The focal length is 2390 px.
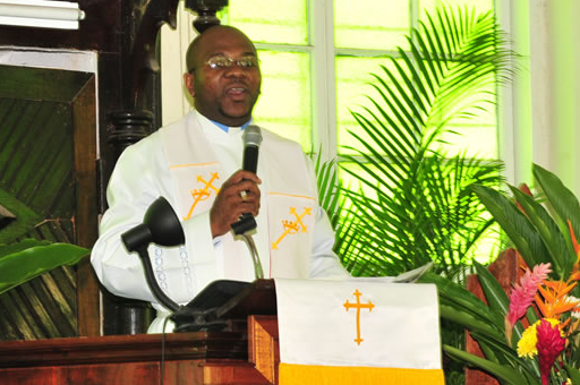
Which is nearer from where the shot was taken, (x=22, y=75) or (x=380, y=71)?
(x=22, y=75)

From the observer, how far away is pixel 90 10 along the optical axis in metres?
10.0

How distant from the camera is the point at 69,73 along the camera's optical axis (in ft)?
32.1

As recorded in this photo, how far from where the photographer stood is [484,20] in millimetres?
12506

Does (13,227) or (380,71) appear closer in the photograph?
(13,227)

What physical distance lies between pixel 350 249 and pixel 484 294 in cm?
247

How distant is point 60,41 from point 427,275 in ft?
7.34

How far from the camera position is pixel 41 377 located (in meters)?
7.04

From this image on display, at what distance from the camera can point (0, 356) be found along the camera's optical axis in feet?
23.4

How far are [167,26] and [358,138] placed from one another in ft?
3.68

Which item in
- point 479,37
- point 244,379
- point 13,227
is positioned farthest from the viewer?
point 479,37

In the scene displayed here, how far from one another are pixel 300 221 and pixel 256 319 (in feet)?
5.33

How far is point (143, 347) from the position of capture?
6.75m

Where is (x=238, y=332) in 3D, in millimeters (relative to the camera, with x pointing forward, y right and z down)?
(6728, -145, 395)

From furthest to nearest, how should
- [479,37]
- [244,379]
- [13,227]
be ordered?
1. [479,37]
2. [13,227]
3. [244,379]

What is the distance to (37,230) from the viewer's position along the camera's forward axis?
31.4 ft

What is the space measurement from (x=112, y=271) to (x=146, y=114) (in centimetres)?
247

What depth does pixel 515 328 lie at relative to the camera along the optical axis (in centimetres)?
809

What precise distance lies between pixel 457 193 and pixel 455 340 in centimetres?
171

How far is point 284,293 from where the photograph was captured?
6600 millimetres

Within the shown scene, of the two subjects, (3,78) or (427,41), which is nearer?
(3,78)

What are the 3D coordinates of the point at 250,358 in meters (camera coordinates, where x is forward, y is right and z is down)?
(6.70, -0.11, 0.47)

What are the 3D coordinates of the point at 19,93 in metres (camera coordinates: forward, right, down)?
(9.67, -1.10, -0.40)
